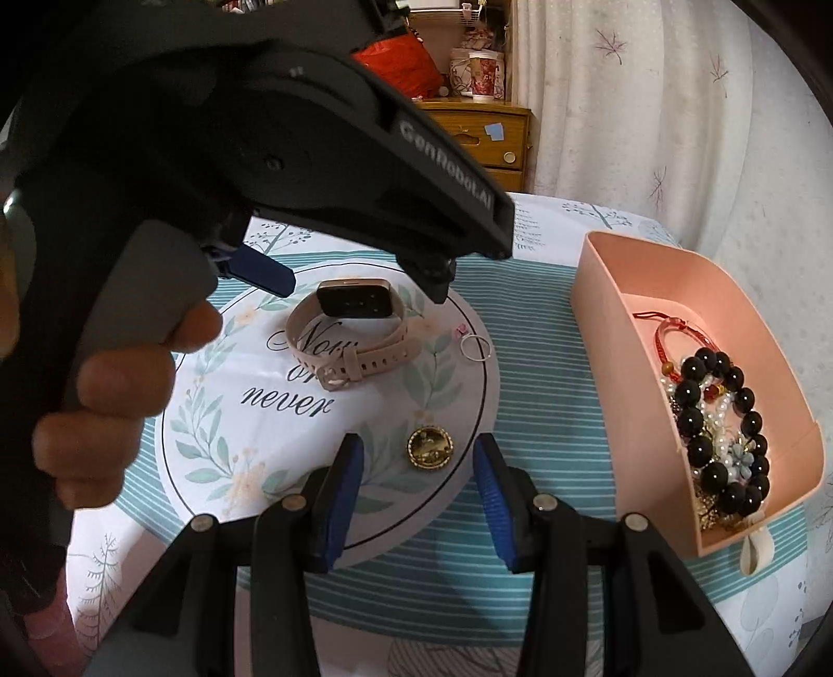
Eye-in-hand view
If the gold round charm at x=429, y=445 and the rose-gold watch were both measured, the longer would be the rose-gold watch.
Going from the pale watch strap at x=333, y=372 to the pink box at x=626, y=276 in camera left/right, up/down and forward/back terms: 7 in right, 2 in up and 1 in forward.
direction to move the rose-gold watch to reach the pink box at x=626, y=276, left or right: right
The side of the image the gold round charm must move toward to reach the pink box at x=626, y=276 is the right.
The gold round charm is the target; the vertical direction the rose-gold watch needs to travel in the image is down.
